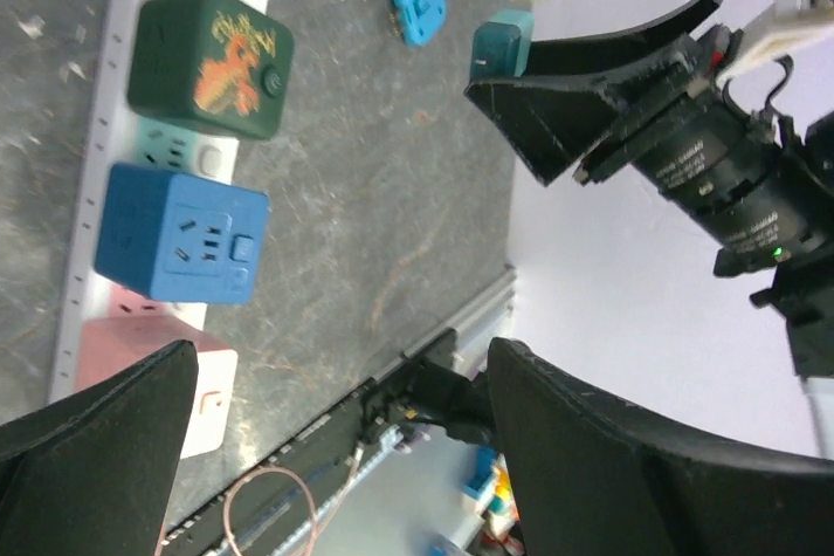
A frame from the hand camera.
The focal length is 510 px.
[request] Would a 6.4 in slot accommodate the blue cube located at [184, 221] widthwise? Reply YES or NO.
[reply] YES
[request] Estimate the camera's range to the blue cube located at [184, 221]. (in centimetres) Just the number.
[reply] 22.8
